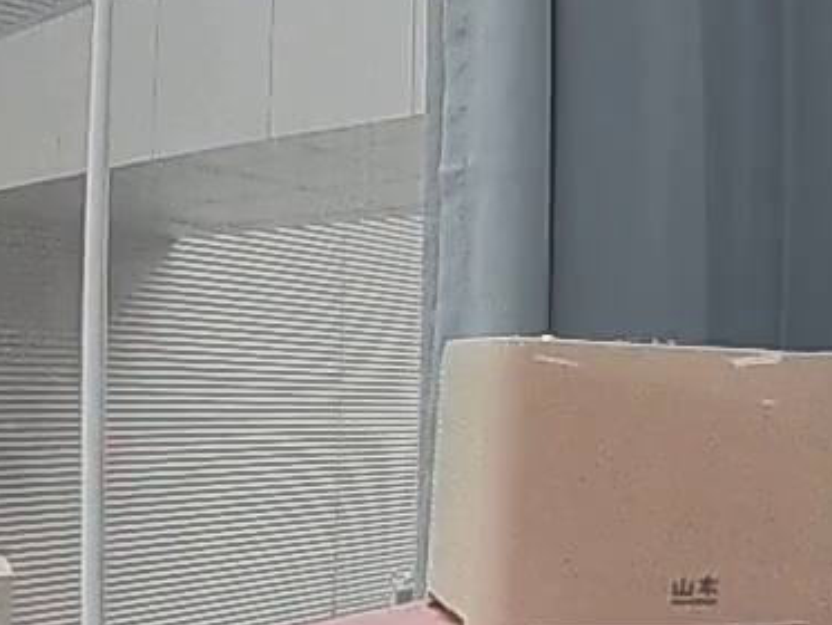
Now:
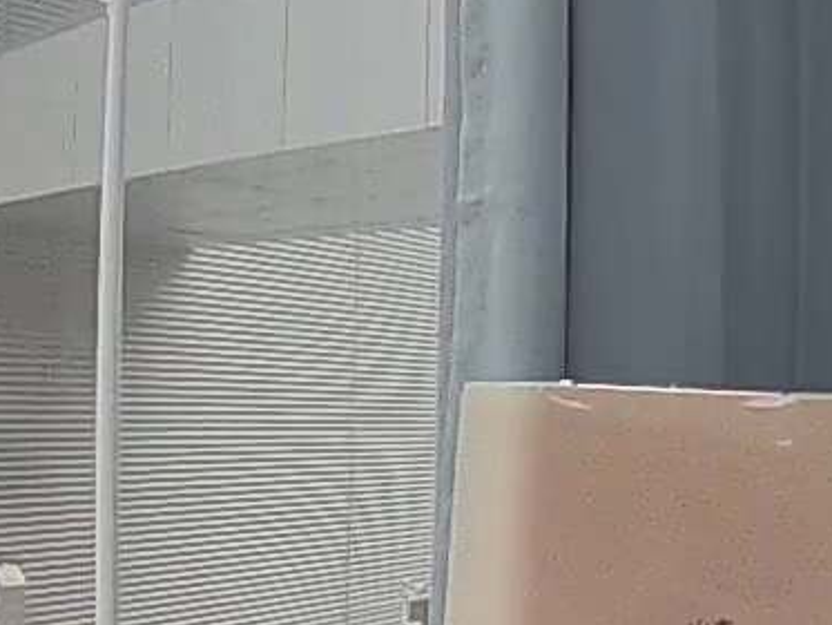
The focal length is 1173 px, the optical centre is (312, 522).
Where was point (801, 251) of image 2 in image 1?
[787, 227]
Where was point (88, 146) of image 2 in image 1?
[73, 133]
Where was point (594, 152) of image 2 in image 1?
[577, 121]
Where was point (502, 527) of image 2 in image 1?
[483, 483]
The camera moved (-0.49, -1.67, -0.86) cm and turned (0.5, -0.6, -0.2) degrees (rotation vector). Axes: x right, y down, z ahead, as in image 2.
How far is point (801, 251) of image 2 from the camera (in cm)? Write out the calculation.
Same point in image 1: (787, 227)
Lens distortion: too large to triangulate
Depth by eye ≈ 157.2 cm
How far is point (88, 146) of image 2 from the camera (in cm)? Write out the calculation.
Same point in image 1: (73, 133)
Lens distortion: too large to triangulate
Depth by eye ≈ 93.0 cm
